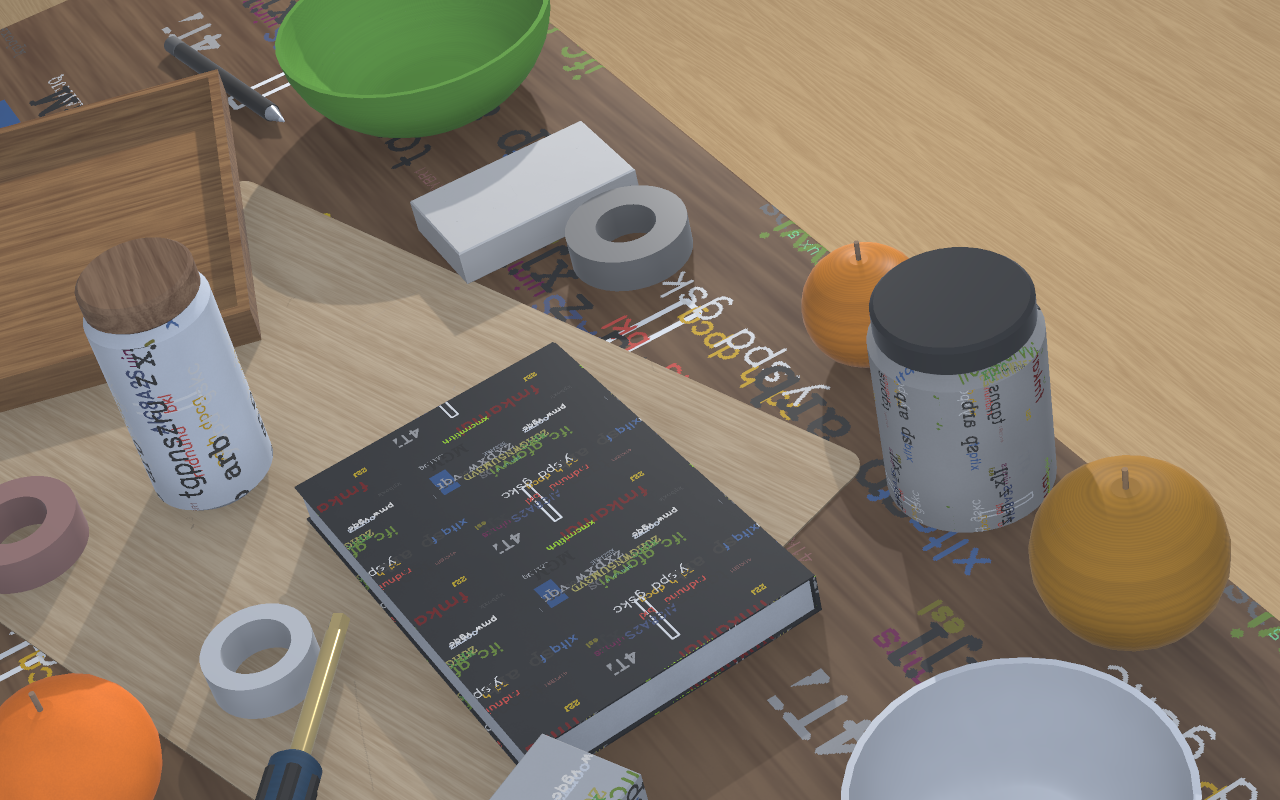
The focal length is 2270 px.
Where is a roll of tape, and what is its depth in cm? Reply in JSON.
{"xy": [252, 639], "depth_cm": 101.1}
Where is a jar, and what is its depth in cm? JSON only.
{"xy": [962, 389], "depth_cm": 93.2}
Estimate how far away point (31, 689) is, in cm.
93.0
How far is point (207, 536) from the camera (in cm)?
108.0
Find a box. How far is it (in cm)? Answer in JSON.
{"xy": [518, 200], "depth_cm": 120.2}
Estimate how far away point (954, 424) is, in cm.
94.5
